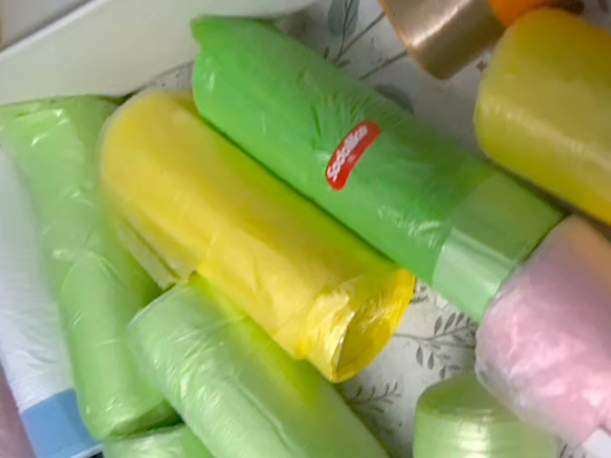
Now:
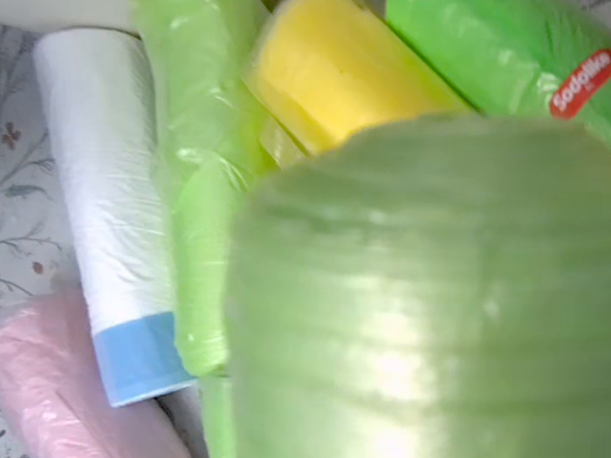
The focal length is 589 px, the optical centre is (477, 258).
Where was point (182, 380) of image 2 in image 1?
[93, 445]
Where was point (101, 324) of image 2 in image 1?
[23, 405]
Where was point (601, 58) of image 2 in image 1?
[360, 130]
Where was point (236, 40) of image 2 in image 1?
[88, 146]
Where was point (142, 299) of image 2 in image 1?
[50, 380]
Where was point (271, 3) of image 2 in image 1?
[117, 105]
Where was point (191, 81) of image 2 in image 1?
[53, 190]
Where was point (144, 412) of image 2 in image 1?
out of view
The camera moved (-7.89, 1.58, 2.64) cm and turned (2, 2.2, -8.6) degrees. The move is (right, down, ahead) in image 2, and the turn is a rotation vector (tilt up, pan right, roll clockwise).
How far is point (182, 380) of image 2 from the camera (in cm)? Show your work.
Same point in image 1: (93, 445)
Lens distortion: small, but non-square pixels can throw off triangulation
Estimated depth ≈ 23.0 cm
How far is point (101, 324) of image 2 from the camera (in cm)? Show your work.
Same point in image 1: (23, 405)
Lens distortion: small, but non-square pixels can throw off triangulation
Estimated depth ≈ 23.7 cm
